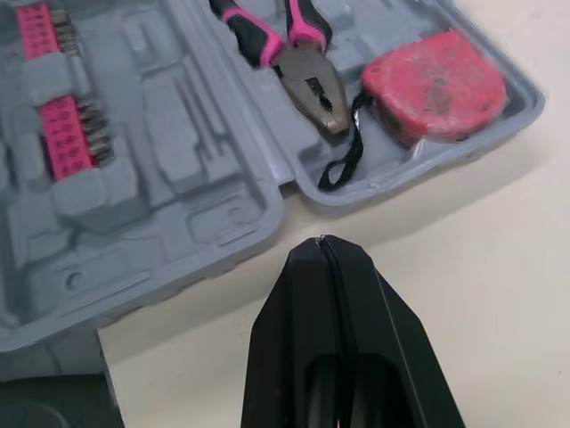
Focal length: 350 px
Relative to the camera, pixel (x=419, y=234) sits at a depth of 153 millimeters.
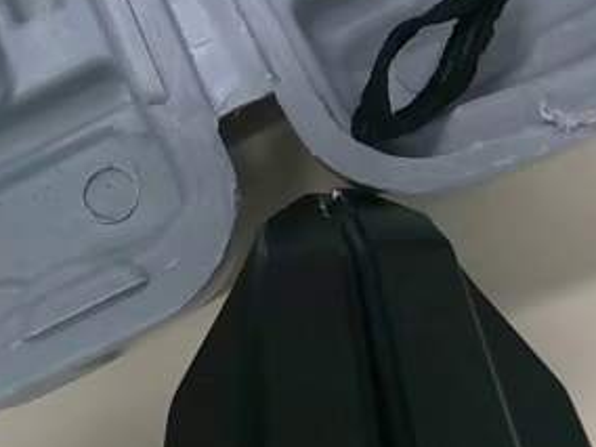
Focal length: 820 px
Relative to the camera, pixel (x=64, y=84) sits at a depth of 109 millimeters.
